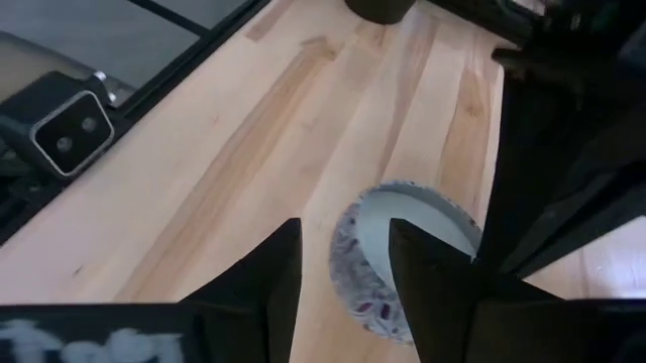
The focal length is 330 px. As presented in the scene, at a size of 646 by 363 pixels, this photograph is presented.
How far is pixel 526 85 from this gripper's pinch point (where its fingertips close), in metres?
0.08

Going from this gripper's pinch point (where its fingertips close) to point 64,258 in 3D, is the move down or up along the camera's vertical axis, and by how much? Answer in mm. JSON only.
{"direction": "down", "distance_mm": 26}

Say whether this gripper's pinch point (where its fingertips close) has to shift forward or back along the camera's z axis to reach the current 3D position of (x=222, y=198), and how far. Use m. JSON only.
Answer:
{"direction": "forward", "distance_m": 0.122}

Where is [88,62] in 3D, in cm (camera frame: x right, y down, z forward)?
(-91.5, -46.9, 128.5)

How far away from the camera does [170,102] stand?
0.26 meters

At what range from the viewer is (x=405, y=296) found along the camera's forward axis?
9.2 cm

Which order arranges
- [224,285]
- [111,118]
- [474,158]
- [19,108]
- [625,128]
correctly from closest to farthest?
[224,285], [625,128], [19,108], [111,118], [474,158]

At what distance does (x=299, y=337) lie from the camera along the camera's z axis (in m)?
0.20

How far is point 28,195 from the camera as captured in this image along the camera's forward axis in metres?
0.20

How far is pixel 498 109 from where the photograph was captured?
365 mm

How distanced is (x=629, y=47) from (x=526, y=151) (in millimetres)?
37

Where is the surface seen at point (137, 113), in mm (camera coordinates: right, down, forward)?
(-138, -51, 248)

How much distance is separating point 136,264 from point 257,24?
0.26m

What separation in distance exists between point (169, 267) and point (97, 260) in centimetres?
4.0

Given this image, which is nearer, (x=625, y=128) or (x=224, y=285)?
(x=224, y=285)

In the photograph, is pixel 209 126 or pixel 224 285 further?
pixel 209 126

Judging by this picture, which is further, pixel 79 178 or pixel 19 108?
pixel 79 178

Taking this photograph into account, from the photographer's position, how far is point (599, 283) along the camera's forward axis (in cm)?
27.4

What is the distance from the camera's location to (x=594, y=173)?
93 millimetres

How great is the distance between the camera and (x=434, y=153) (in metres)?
0.30

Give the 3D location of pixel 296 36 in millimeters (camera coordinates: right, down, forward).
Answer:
(-26, -150, 343)

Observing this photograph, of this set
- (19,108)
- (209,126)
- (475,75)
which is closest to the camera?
(19,108)

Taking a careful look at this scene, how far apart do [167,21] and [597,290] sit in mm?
1753

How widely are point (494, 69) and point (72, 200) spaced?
0.45 metres

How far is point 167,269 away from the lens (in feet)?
0.65

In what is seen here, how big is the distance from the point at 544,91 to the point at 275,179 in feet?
0.59

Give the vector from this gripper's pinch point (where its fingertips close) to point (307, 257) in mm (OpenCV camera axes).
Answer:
(-20, 33, 115)
